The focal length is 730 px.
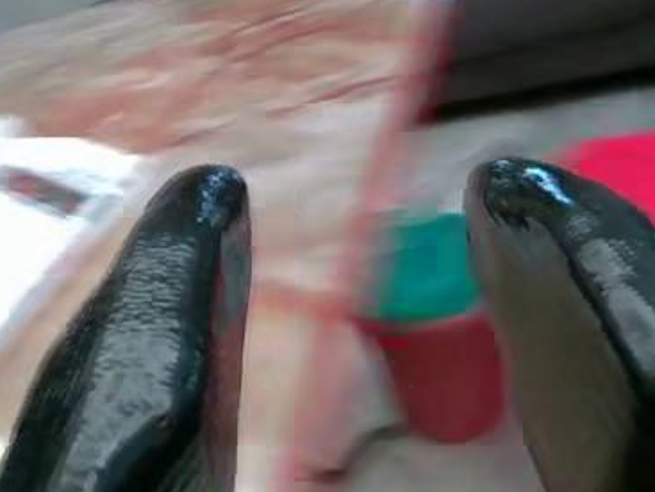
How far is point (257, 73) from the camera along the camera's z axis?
500 millimetres

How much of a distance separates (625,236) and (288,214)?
9.72 inches

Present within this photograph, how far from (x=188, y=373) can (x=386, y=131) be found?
317 millimetres

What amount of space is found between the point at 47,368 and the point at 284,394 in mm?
161

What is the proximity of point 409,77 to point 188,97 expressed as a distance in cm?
15.8

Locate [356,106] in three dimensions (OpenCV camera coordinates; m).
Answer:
(0.015, -0.078, 0.401)

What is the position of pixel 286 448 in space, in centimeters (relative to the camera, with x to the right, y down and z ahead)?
(-1.2, 5.6, 20.0)

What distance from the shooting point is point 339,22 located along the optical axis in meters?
0.559

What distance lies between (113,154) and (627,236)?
387 millimetres

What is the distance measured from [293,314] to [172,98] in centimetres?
29.6

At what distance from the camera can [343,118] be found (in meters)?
0.391

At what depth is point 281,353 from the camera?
23.4 centimetres

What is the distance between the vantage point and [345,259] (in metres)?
0.273

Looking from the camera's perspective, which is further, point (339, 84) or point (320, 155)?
point (339, 84)

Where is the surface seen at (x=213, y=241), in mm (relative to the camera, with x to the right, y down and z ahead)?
(-12, 0, 73)

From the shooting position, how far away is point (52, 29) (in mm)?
911

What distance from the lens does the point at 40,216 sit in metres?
0.345

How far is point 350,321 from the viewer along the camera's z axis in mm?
262

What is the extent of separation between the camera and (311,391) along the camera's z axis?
8.71 inches
